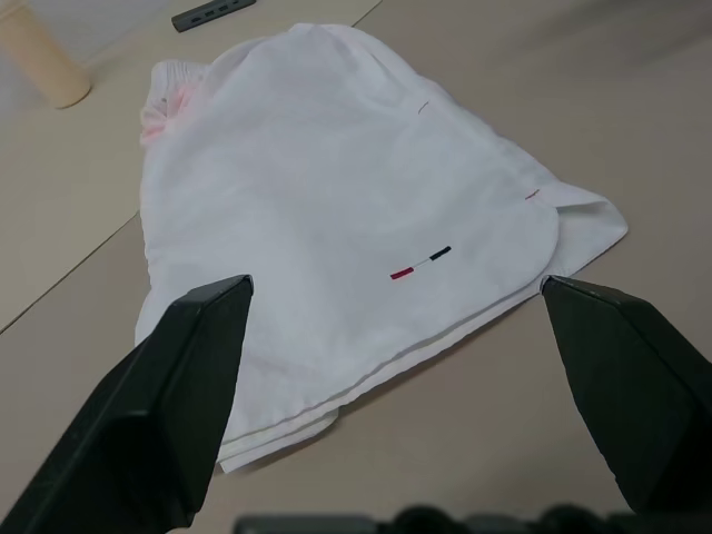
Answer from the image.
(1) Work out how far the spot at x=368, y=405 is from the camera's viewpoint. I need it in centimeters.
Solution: roughly 19.8 centimeters
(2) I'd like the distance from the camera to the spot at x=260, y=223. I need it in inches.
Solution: roughly 10.7 inches
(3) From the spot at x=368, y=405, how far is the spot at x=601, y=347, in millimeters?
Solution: roughly 133 millimeters
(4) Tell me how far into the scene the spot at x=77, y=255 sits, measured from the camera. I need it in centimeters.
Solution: roughly 33.3 centimeters
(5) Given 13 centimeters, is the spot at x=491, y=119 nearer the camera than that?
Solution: no
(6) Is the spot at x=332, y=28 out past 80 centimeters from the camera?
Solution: no
